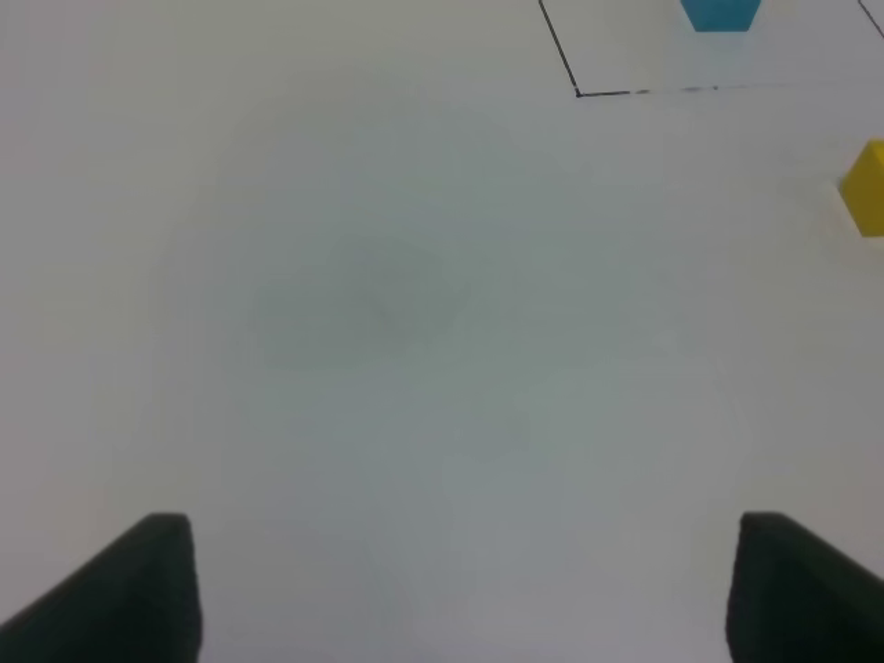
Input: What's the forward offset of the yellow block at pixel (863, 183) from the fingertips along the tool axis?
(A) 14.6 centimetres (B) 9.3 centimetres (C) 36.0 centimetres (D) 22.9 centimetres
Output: C
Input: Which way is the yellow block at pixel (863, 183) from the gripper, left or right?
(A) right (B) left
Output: A
